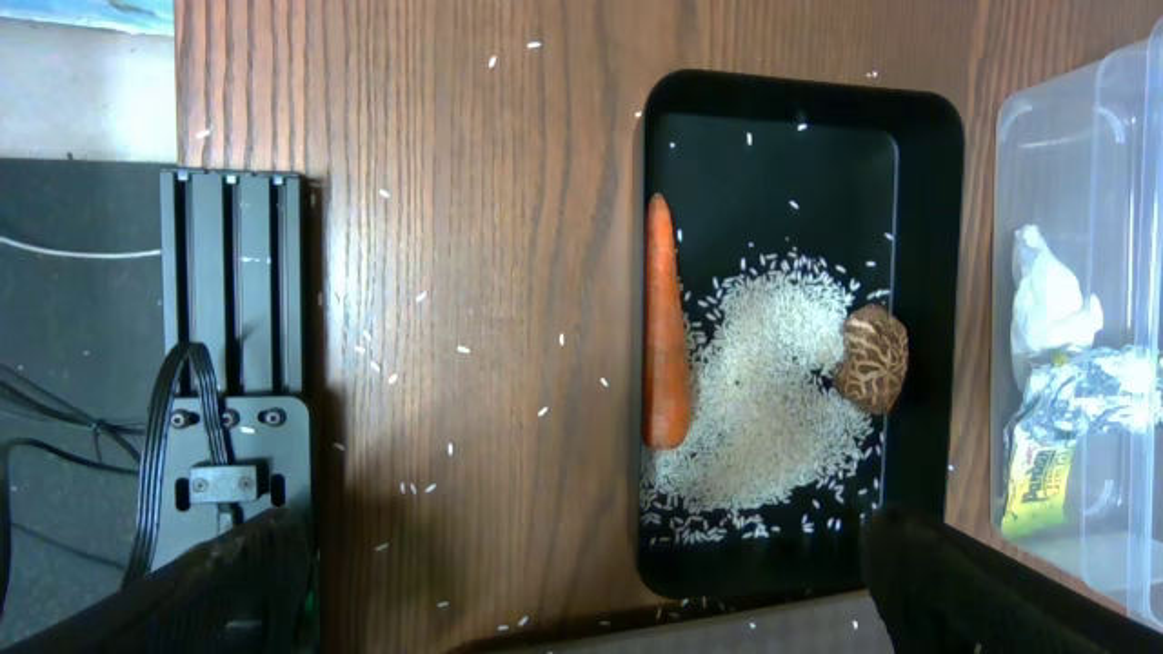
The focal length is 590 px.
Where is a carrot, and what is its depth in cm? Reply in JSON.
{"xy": [667, 366], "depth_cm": 30.9}
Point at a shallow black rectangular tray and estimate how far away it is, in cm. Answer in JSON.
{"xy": [865, 166], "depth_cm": 35.1}
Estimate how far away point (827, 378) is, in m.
0.355
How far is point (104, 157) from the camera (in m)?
0.283
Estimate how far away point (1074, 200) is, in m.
0.329
